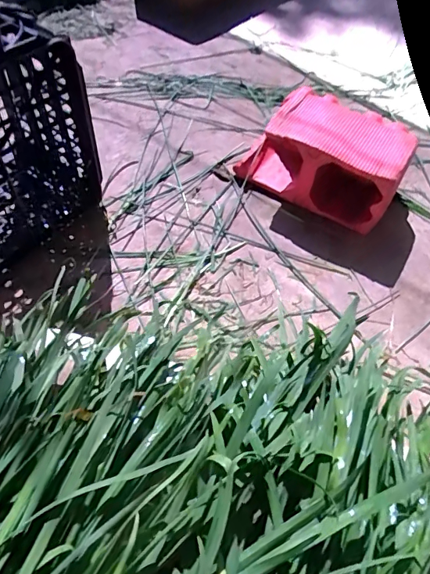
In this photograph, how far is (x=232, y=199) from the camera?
0.872 meters

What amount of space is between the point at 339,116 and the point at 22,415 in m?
0.770

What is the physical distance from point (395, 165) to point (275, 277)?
0.279 meters

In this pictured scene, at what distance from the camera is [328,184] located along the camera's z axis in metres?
0.805

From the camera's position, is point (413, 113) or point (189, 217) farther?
point (413, 113)

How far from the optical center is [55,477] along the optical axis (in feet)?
0.985

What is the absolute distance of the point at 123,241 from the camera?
2.606 ft

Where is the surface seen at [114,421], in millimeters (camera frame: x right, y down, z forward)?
(-78, 103, 334)

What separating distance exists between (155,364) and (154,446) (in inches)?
2.82

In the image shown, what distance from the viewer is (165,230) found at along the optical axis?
0.824 meters

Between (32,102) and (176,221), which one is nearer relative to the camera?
(32,102)

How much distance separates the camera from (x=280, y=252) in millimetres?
806

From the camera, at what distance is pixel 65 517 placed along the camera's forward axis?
28.1 centimetres

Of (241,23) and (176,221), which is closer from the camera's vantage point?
(176,221)

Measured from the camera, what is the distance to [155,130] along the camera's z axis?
99.6cm

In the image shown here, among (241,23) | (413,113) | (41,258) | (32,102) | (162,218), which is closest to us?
(32,102)

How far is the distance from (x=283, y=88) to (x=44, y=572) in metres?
1.161

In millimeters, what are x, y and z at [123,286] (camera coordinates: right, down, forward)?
(-156, -1, 743)

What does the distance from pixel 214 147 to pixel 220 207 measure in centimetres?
19.2

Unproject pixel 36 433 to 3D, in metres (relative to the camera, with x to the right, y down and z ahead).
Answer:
(-0.131, 0.108, 0.318)

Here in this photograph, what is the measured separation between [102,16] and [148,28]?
0.447 ft

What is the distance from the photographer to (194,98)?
1068 mm

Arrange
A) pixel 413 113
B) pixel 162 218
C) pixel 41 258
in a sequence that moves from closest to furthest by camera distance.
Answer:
pixel 41 258
pixel 162 218
pixel 413 113
